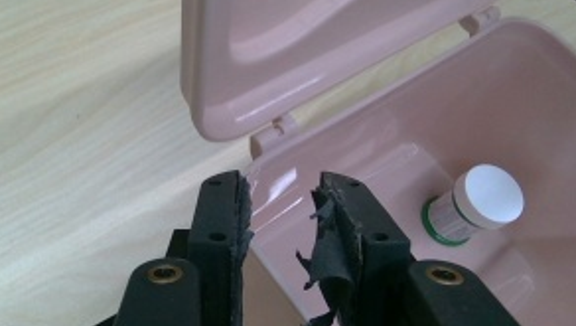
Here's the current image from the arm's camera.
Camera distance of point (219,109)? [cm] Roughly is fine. Point (219,109) sits about 16 cm away.
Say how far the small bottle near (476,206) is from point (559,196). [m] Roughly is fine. The distance is about 0.06 m.
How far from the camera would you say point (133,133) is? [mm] It's roughly 299 mm from the lens.
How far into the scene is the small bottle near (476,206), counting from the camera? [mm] Around 276 mm.
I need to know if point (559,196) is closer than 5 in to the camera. no
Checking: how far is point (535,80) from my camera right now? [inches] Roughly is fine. About 11 in.
